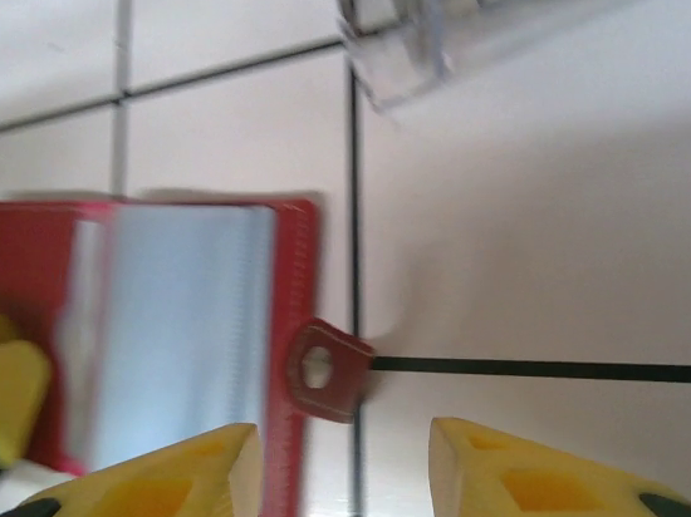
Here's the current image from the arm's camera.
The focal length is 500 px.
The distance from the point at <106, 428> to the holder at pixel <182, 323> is 2 in.
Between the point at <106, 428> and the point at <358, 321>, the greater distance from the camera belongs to the point at <106, 428>.
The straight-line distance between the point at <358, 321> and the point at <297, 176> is 2 in.
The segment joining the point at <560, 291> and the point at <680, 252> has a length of 1 in.
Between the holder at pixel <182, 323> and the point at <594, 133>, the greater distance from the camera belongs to the holder at pixel <182, 323>.
